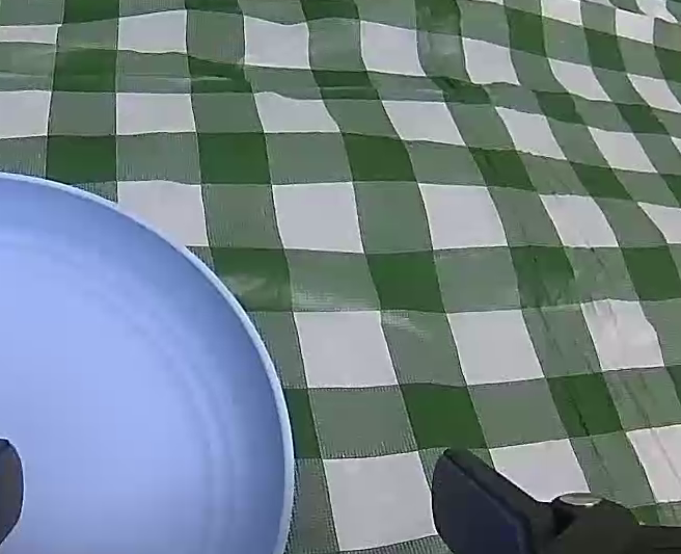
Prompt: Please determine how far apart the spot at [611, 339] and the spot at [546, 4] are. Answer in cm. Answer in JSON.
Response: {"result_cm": 23.1}

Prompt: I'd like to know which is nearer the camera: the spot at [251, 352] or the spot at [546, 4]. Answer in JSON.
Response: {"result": "spot at [251, 352]"}

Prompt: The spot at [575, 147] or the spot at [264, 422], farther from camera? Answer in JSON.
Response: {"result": "spot at [575, 147]"}

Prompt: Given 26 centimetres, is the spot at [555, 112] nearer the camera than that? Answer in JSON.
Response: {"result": false}

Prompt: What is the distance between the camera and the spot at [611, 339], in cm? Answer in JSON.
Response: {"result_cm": 30.6}

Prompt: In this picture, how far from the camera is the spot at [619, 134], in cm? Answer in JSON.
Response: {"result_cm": 40.6}

